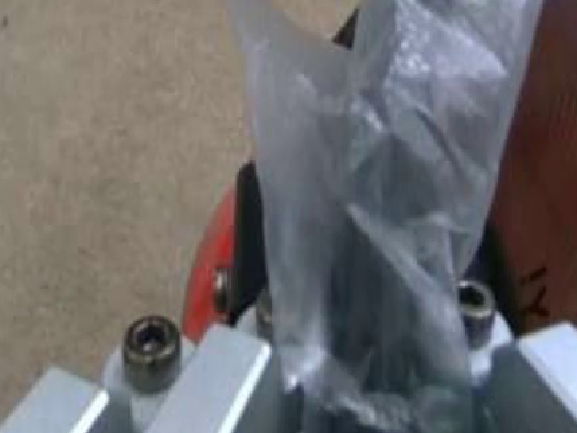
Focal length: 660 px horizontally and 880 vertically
Which lies at the greater depth: the point at (215, 373) or the point at (34, 227)?
The point at (34, 227)
The point at (6, 292) is how far from the camera, in inches?
About 18.4 inches
distance from camera to the point at (133, 195), in inches?
About 19.8 inches
From the camera, how far is the point at (66, 190), in inches?
About 19.8 inches
How far is the point at (59, 151) from me, looking through this camera, in inches?
About 20.4 inches
From where this photo was taken, how far away is the point at (145, 63), in inches?
About 21.8 inches
So how far is the point at (59, 151) from the point at (66, 190), in inches?
About 1.2 inches
Kindly provide the distance between the point at (145, 63) and the point at (215, 373). [inches]
About 19.5 inches
